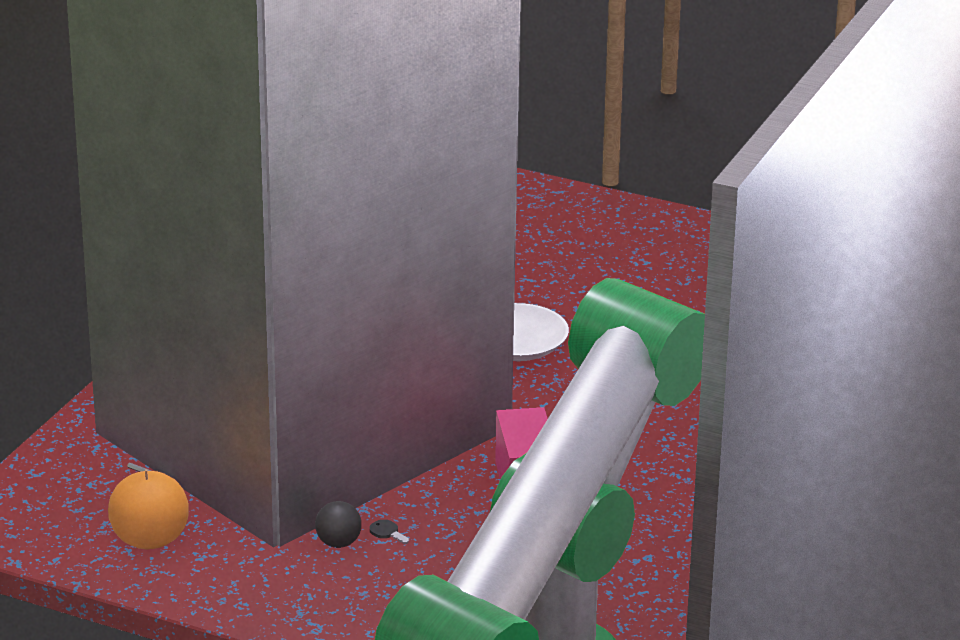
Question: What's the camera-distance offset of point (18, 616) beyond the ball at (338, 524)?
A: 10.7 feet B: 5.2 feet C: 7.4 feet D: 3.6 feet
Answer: D

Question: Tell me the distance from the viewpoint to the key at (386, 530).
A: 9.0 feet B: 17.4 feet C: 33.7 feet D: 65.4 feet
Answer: A

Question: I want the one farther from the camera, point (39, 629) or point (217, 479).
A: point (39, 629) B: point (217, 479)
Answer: A

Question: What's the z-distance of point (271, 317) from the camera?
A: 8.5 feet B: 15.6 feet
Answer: A

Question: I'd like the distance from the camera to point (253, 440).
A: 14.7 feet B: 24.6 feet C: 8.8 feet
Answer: C

